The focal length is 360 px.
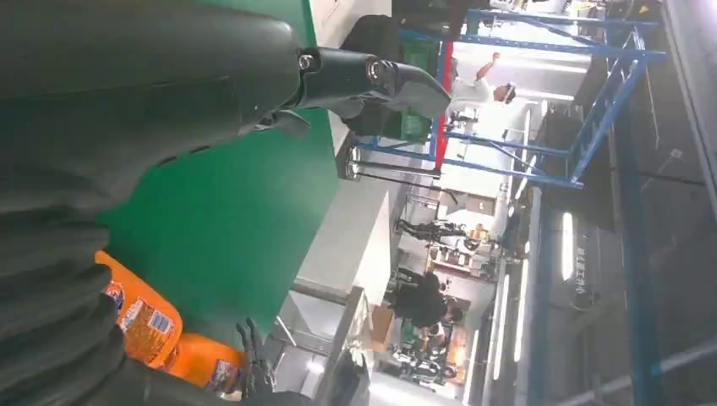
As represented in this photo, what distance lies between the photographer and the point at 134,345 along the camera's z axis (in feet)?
1.11
